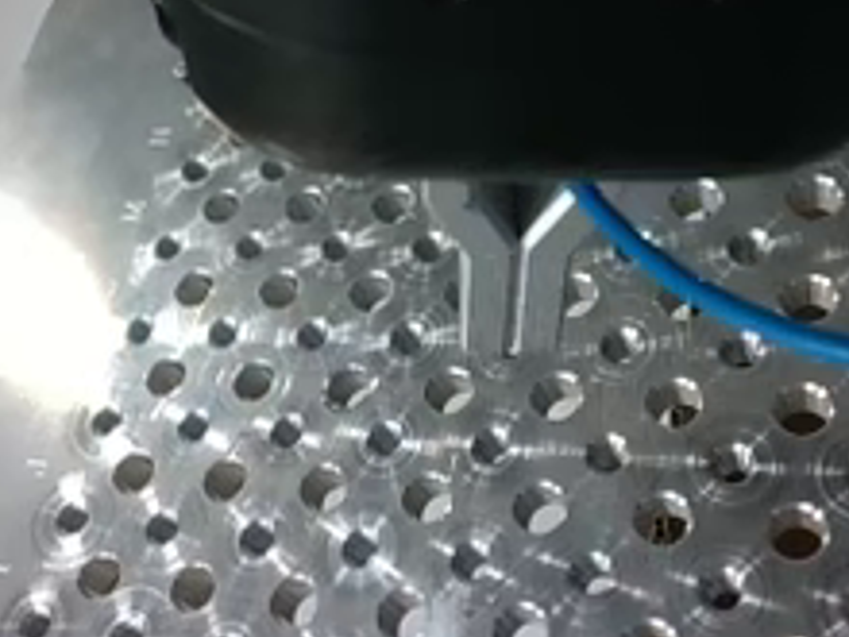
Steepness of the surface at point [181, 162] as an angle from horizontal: 0 degrees
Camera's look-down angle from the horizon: 57 degrees
